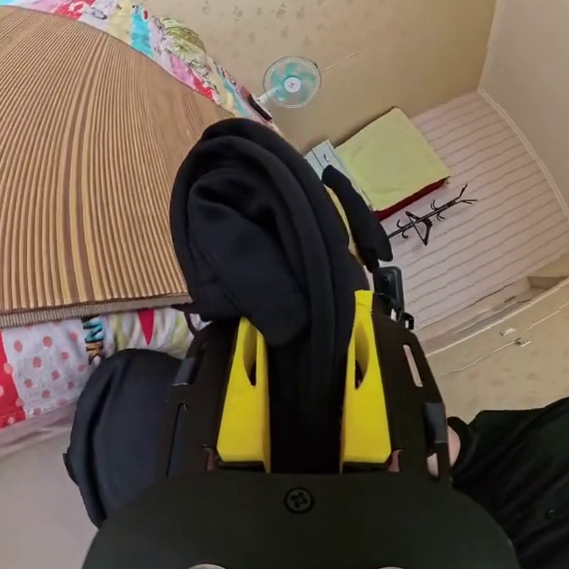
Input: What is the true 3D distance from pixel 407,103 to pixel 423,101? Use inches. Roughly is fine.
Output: 9
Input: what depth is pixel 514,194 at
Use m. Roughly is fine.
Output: 1.91
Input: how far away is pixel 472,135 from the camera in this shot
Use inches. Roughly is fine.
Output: 80
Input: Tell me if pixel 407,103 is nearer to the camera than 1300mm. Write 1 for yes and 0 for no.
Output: 0
